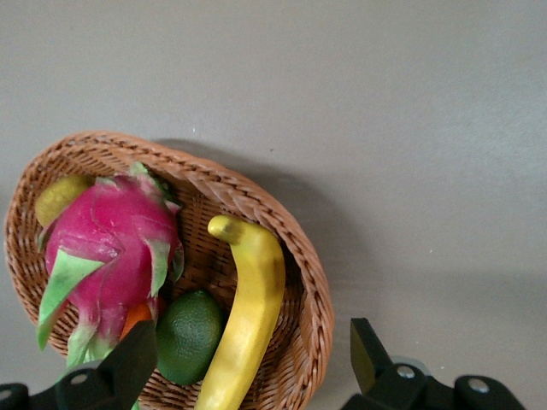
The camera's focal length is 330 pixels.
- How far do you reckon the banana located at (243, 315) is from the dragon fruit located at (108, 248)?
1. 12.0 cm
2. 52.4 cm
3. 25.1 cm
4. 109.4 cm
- 1
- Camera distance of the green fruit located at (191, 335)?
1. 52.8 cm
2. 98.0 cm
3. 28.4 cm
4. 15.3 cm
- 3
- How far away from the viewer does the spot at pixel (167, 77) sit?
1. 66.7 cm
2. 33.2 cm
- 2
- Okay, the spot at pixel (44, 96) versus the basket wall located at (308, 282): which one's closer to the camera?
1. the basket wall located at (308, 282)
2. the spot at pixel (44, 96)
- 1
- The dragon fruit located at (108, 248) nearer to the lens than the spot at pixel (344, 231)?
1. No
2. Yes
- 2
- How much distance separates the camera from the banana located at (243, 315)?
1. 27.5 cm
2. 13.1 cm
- 1
